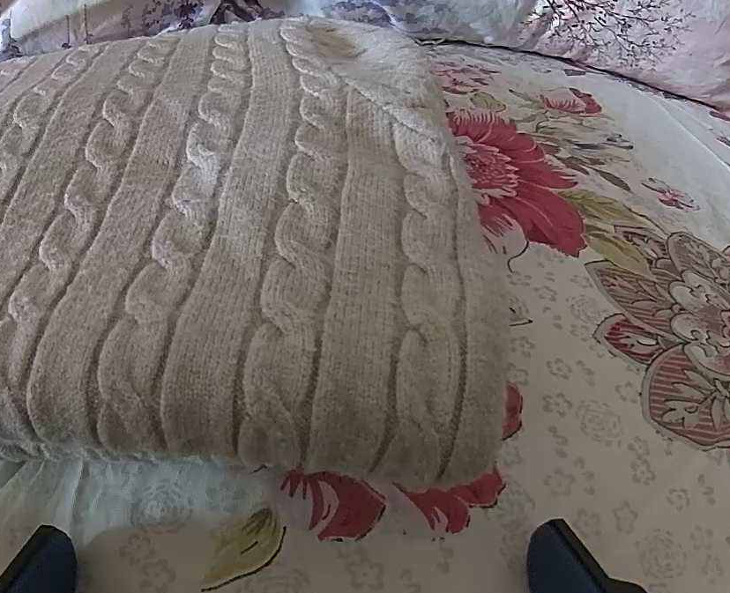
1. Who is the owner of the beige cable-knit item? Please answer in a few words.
The photo cannot show that.
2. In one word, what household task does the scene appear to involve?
Folding
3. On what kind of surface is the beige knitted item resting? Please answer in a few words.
A floral-patterned bedspread
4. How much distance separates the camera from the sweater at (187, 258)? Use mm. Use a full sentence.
The sweater at (187, 258) is at a depth of 108 mm.
